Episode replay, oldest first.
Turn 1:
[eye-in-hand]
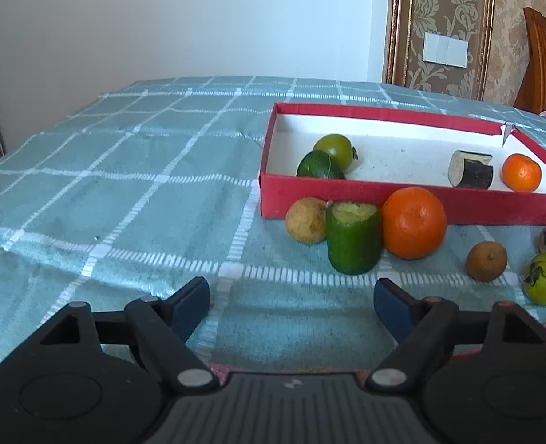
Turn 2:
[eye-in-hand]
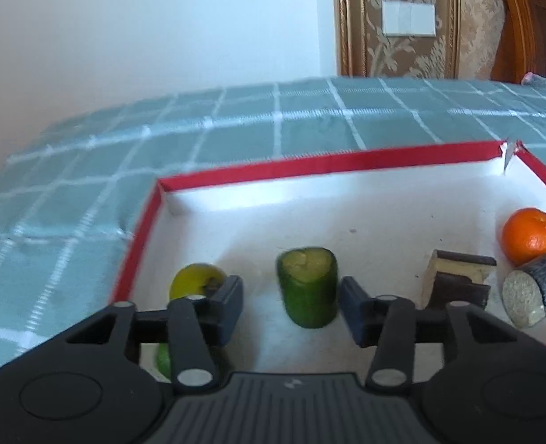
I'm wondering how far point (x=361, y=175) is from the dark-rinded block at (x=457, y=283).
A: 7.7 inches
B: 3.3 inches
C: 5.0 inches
C: 5.0 inches

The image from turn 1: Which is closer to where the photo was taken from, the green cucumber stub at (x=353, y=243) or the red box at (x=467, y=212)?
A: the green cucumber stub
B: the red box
A: the green cucumber stub

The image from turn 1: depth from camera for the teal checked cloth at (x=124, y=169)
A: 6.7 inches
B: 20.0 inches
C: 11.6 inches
C: 11.6 inches

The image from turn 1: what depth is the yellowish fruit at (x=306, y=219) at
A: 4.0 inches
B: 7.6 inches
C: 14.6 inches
B: 7.6 inches

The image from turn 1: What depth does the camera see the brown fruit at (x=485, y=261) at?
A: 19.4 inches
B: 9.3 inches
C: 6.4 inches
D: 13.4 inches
C: 6.4 inches

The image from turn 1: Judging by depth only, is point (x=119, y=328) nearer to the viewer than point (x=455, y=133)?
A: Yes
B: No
A: Yes

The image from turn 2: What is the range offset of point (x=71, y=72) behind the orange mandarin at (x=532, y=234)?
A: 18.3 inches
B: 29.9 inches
A: 18.3 inches

